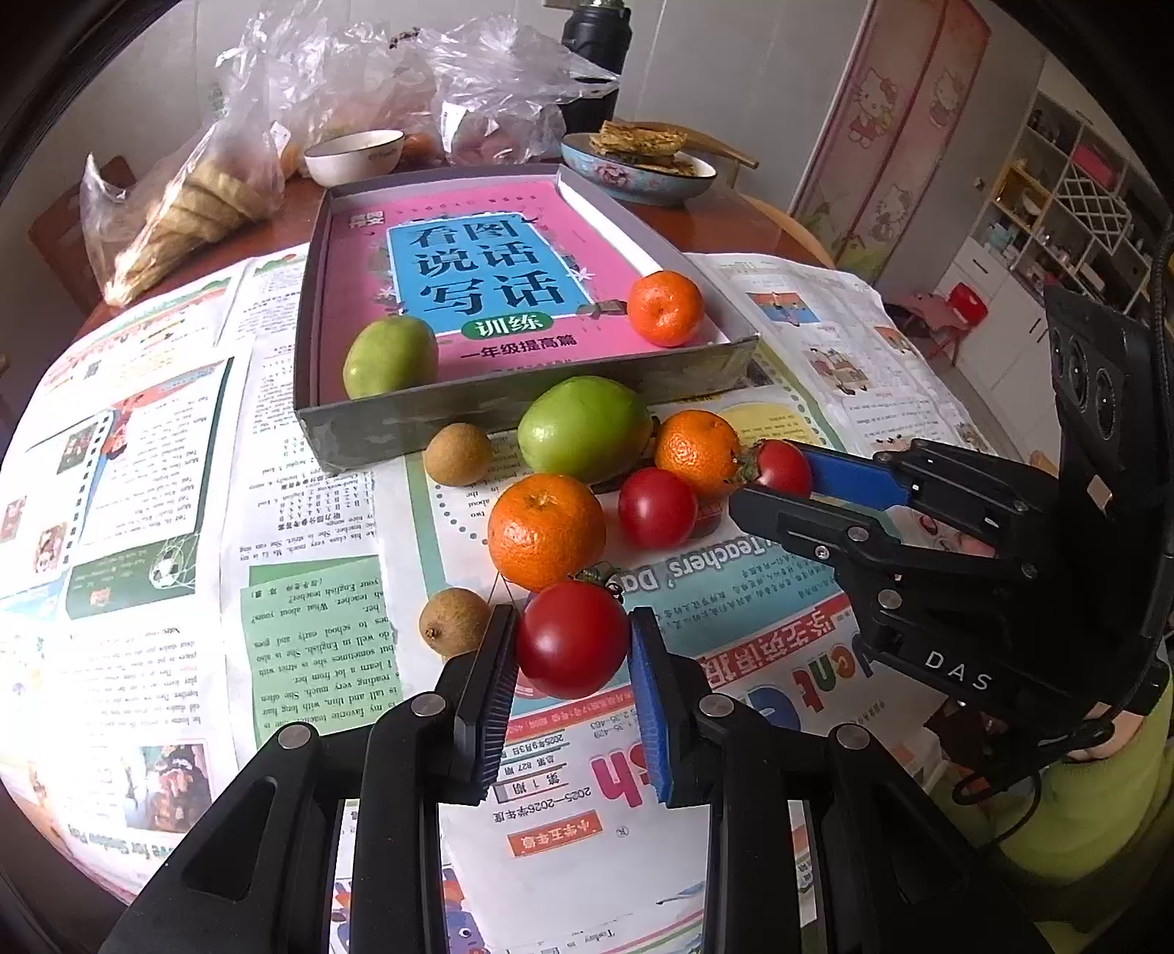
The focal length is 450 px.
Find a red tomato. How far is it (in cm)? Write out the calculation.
Location: (573, 640)
Endpoints: (552, 585), (595, 692)
Size in pixels = sqrt((595 - 552)**2 + (692 - 585)**2) = 115 px
Real size ~ 2.9 cm
Depth = focal length * real size / size in pixels = 450 * 2.9 / 115 = 11.3 cm
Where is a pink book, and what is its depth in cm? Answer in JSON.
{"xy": [484, 272], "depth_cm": 26.1}
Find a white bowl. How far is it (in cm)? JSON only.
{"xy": [354, 155], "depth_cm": 30.8}
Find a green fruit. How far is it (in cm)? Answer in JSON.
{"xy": [389, 355], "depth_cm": 15.8}
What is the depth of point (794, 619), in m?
0.172
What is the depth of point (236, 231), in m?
0.304
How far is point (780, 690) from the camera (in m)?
0.154
